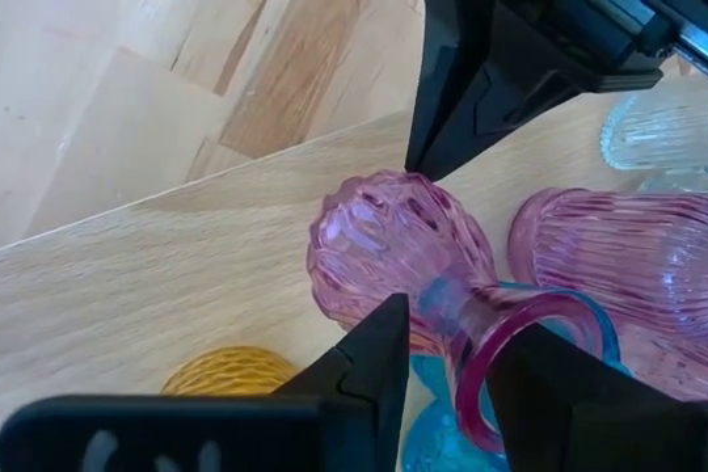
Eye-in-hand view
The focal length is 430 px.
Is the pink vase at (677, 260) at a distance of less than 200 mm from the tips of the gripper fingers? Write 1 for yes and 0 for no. 1
